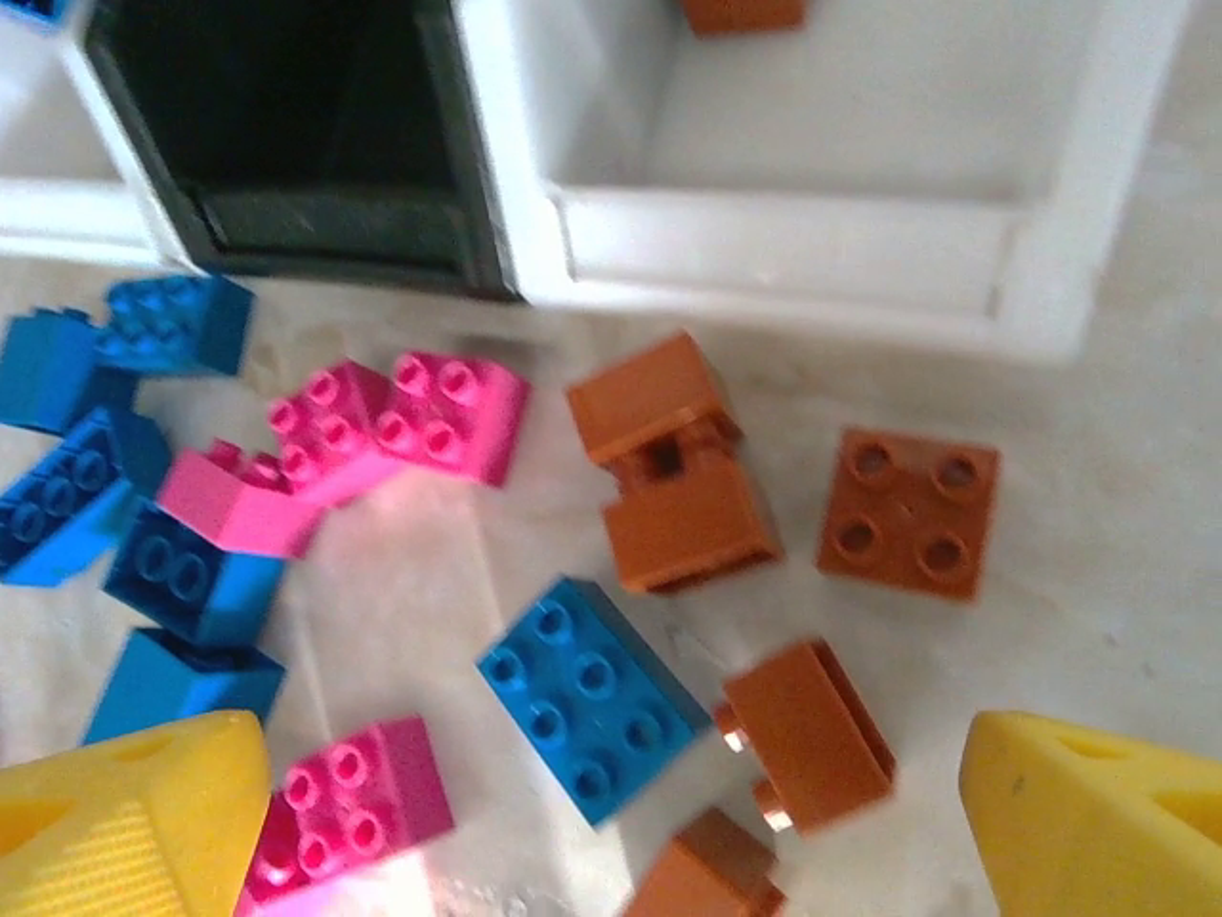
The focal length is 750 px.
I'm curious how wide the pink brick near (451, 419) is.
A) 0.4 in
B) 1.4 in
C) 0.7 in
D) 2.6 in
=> B)
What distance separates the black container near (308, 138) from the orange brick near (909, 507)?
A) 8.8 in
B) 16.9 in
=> A)
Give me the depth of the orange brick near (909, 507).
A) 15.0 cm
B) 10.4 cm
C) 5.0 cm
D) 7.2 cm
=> A)
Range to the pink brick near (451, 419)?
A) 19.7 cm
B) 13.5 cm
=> A)
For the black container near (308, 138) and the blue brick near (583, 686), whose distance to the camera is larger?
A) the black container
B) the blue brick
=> A)
